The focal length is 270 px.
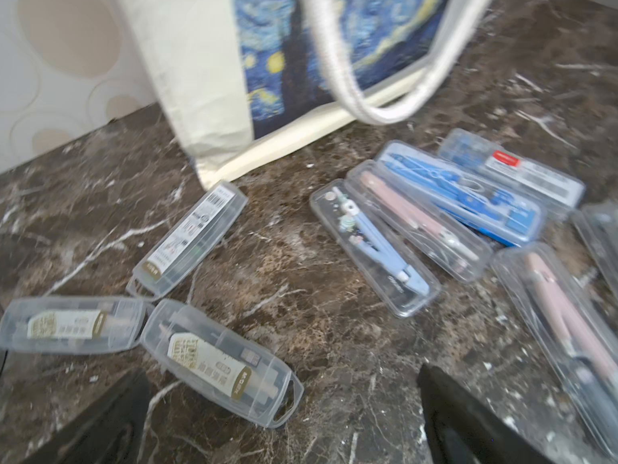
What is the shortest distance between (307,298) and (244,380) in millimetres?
81

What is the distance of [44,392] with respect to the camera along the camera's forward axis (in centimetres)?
20.8

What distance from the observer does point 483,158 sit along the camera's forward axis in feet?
0.97

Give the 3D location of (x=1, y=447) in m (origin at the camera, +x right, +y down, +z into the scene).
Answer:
(-0.243, 0.159, 0.190)

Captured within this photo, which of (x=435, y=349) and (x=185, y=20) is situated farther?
(x=435, y=349)

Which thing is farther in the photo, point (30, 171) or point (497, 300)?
point (30, 171)

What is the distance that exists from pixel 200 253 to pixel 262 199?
0.09 metres

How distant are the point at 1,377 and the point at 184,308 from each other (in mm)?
173

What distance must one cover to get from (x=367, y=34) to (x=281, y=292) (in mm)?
220

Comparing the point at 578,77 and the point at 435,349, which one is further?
the point at 578,77

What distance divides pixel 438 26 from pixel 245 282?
1.031 ft

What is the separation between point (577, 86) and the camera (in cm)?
36.8

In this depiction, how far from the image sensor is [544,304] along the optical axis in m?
0.23

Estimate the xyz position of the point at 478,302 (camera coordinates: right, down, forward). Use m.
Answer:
(0.141, 0.056, 0.242)

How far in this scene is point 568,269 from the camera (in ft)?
0.84

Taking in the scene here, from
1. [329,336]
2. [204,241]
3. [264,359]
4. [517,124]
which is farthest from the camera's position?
[517,124]

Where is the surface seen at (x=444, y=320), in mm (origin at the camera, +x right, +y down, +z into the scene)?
(110, 68, 236)

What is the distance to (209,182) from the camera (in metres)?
0.30

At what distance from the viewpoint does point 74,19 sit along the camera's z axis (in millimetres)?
306

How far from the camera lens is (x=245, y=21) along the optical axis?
0.569 ft

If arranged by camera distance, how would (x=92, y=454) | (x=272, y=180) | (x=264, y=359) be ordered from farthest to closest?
(x=272, y=180), (x=264, y=359), (x=92, y=454)

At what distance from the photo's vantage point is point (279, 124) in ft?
0.86

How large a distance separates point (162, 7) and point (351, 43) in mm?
142
